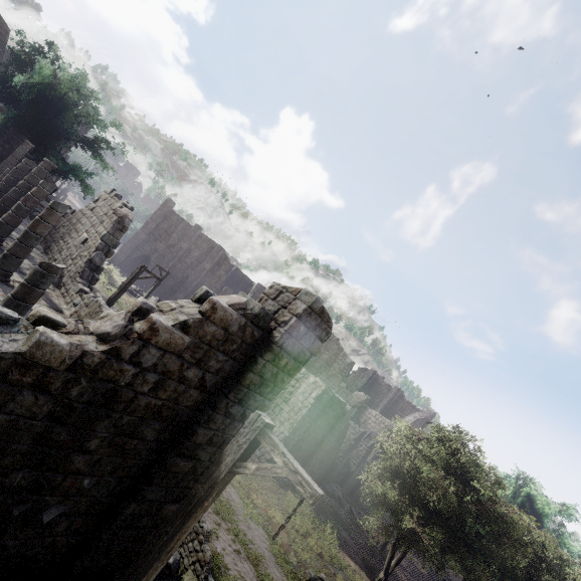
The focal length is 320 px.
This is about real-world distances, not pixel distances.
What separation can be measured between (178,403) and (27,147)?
87.8ft

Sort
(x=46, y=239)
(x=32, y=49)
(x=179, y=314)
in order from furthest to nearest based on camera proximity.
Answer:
(x=32, y=49)
(x=46, y=239)
(x=179, y=314)

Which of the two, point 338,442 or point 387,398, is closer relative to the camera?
point 338,442

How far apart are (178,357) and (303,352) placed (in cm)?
280

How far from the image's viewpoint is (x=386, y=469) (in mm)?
15690

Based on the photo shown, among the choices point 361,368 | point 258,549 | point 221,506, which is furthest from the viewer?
point 361,368

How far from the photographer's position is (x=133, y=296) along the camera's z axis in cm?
3610

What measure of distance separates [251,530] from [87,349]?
10673mm

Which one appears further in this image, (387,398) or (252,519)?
(387,398)

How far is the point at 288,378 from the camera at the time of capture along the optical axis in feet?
24.1

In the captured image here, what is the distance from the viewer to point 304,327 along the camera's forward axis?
6.94 m

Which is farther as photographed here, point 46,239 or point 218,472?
point 46,239

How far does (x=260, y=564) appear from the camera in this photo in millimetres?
10183

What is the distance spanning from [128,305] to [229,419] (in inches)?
1067

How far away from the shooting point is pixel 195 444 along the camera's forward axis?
6.42 metres

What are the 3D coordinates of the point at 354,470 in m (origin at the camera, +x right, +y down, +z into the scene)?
(5.95, 16.79, 29.06)

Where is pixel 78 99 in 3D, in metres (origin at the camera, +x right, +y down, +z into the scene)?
(-17.39, -15.69, 27.54)

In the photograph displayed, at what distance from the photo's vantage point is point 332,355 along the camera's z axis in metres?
42.2

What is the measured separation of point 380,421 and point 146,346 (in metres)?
35.4

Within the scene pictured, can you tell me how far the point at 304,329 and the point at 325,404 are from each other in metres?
14.8

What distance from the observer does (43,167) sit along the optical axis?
16280mm

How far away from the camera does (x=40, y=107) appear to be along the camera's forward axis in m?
25.6

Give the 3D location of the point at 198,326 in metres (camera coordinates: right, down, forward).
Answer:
(-1.59, 0.64, 5.61)
